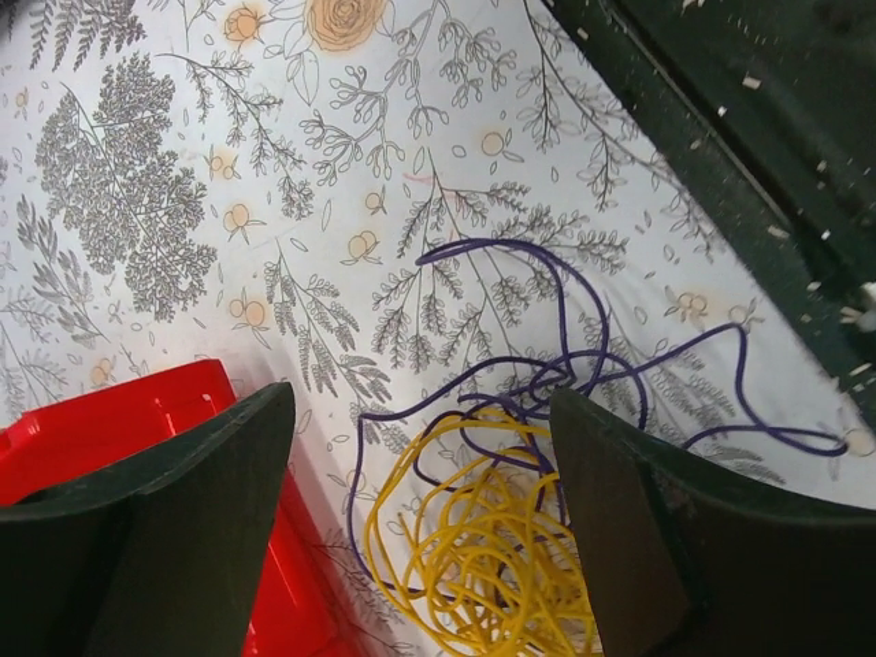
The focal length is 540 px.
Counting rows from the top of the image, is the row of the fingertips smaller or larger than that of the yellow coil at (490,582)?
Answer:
smaller
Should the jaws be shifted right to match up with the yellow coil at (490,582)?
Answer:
yes
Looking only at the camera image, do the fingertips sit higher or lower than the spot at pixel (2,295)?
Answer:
lower
